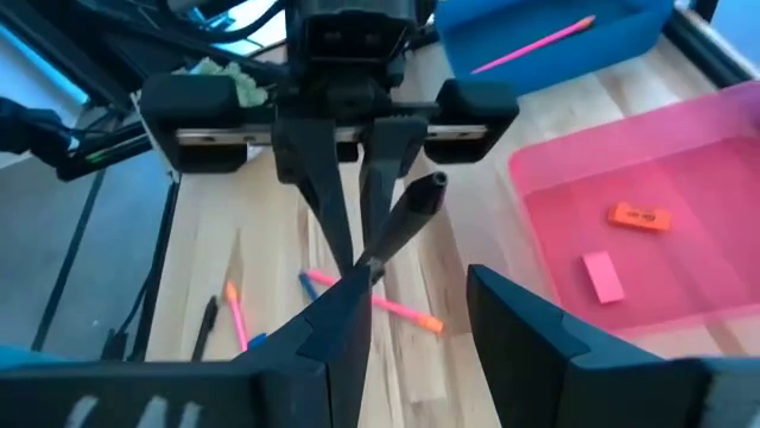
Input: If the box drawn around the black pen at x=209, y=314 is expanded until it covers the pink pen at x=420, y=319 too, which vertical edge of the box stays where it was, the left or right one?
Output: left
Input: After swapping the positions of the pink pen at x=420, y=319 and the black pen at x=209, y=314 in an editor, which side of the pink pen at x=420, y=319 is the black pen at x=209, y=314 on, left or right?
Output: right
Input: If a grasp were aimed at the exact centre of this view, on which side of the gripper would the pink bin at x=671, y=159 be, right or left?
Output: right
